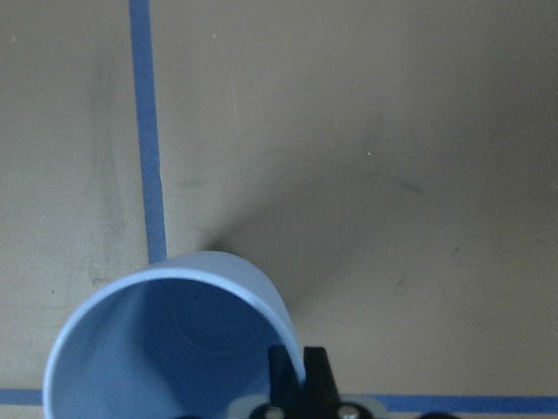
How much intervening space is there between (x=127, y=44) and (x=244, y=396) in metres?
0.178

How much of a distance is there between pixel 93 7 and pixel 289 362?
19.0 centimetres

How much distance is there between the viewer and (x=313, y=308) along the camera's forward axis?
0.243m

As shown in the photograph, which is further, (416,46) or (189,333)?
(189,333)

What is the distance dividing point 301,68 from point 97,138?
0.108 meters

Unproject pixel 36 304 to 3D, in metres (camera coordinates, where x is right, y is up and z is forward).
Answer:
(-0.132, -0.052, 0.253)

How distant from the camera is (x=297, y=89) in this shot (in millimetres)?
225

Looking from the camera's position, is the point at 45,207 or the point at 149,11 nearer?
the point at 149,11

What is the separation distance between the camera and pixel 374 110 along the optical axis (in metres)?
0.224

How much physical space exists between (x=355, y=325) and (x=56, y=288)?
0.161 meters

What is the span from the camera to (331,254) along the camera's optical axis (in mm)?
237

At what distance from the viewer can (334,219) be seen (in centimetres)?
23.4

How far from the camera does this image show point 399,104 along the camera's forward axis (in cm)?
22.3

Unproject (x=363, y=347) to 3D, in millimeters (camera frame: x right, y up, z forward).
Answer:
(43, -71, 244)

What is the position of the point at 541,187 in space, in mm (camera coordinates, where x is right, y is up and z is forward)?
(123, 10, 225)

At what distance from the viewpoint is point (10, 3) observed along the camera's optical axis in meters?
0.227

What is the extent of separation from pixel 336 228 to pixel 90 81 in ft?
0.467

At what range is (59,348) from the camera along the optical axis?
143mm

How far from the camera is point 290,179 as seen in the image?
0.232m

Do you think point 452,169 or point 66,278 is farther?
point 66,278

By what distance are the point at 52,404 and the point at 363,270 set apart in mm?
150
